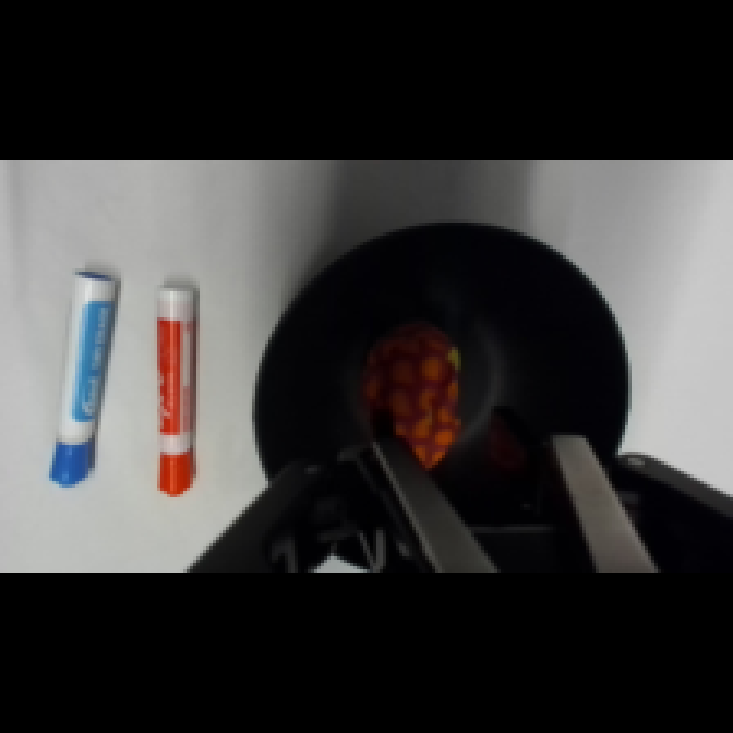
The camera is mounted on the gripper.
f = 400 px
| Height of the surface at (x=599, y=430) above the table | 2 in |
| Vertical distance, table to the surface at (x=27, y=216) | 0 in |
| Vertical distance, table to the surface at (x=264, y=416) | 2 in |
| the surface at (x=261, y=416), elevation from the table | 2 in |
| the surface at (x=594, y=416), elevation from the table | 2 in |
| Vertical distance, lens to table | 9 in |
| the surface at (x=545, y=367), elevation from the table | 1 in |
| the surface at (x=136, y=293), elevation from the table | 0 in |
